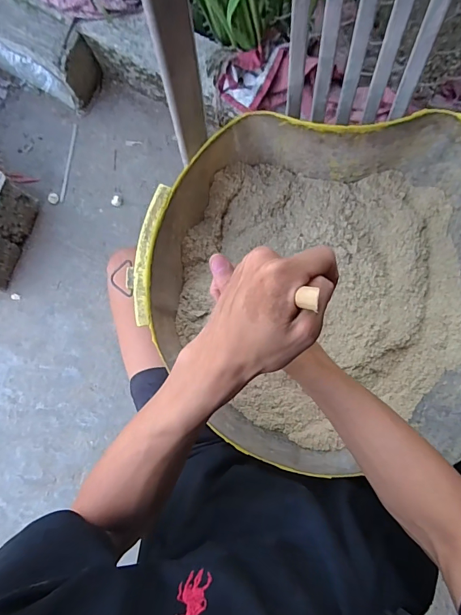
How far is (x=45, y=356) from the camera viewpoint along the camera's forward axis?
1.106 meters

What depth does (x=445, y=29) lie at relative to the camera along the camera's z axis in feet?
3.370

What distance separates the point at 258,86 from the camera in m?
0.926

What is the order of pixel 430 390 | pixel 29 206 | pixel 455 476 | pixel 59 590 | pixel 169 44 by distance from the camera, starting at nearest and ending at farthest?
pixel 59 590 → pixel 455 476 → pixel 169 44 → pixel 430 390 → pixel 29 206

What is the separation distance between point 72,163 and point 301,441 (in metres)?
1.021

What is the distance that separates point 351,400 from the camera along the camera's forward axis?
13.63 inches

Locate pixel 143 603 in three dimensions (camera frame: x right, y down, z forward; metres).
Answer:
(-0.054, 0.185, 0.214)

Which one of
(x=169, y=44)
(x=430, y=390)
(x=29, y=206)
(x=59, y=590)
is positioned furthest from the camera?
(x=29, y=206)

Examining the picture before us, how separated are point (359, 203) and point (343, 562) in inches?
17.59

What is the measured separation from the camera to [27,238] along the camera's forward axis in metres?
1.139

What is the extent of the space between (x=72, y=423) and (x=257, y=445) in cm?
81.0

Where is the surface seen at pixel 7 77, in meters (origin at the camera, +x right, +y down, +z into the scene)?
(-0.595, -0.592, 1.219)

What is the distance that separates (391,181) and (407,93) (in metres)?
0.101

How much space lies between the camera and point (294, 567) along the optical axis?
28.1 cm

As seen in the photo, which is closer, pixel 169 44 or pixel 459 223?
pixel 169 44

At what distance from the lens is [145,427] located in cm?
31.8

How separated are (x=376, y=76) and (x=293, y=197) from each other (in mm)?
157

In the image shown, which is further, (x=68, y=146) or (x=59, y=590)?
(x=68, y=146)

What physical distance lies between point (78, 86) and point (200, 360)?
1.049 metres

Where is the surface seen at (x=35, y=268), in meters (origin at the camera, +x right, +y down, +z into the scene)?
(-0.533, -0.086, 1.140)

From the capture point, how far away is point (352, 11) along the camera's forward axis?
0.971 meters

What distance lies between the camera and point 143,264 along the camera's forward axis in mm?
468

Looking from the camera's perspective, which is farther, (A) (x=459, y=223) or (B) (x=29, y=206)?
(B) (x=29, y=206)
